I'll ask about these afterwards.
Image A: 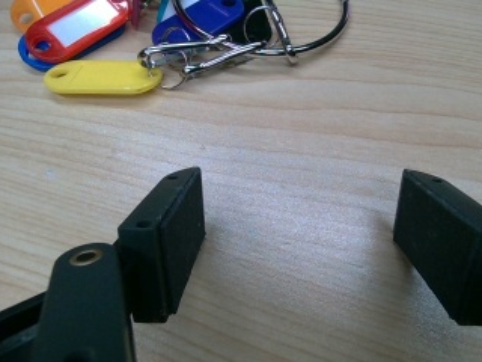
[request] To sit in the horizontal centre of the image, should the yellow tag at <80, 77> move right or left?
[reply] right
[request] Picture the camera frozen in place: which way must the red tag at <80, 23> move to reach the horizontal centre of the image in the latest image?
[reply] right
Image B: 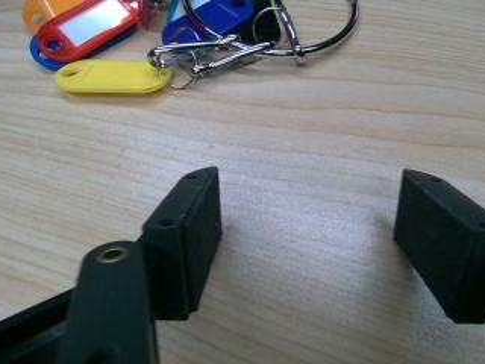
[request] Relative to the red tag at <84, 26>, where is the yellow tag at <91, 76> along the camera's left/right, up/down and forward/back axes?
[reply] right: 0.9cm / down: 2.5cm / back: 0.9cm
